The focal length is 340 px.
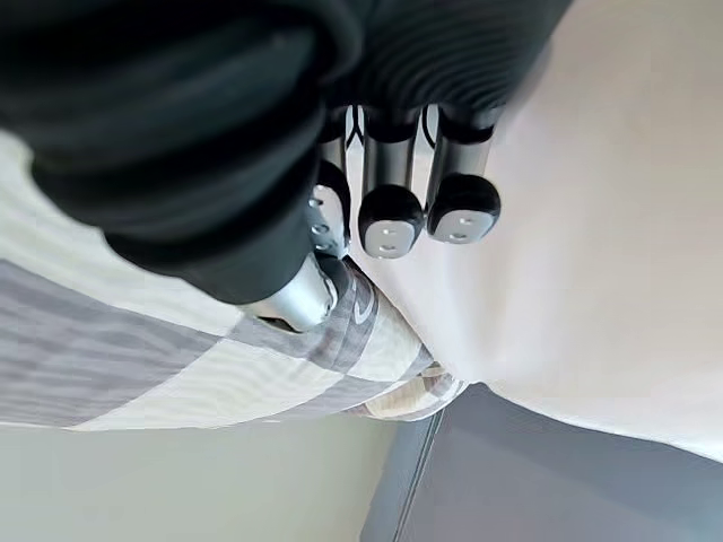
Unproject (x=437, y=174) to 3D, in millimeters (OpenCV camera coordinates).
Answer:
(28, -36, 111)

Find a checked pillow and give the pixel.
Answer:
(170, 360)

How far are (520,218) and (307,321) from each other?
142 mm

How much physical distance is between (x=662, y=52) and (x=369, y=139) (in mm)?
113

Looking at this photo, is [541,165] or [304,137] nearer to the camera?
[304,137]

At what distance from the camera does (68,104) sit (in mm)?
40

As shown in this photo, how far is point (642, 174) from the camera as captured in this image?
5.45 inches

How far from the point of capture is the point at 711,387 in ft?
0.646

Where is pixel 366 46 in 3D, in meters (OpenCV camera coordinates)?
(0.003, -0.043, 0.062)

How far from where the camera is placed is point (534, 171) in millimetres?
166

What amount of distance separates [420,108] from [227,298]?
0.066 m

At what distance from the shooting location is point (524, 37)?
0.213ft

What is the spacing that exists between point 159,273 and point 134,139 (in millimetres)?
26

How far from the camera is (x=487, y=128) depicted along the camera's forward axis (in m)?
0.098

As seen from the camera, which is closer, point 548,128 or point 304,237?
point 304,237

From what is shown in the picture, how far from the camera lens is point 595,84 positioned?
12.9cm

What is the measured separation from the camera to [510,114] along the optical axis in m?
0.154
